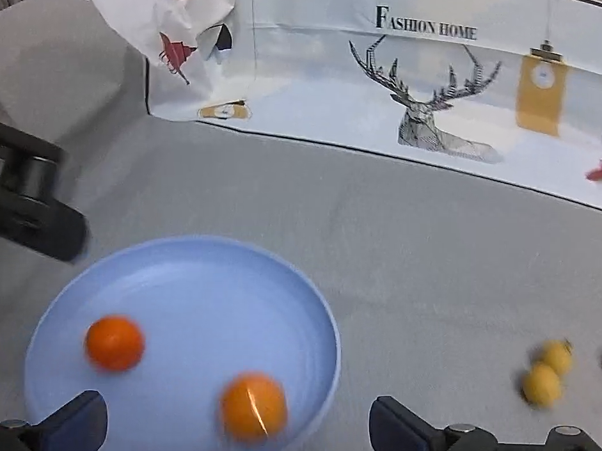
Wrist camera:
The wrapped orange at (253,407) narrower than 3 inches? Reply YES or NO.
YES

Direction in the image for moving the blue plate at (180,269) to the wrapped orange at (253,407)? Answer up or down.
down

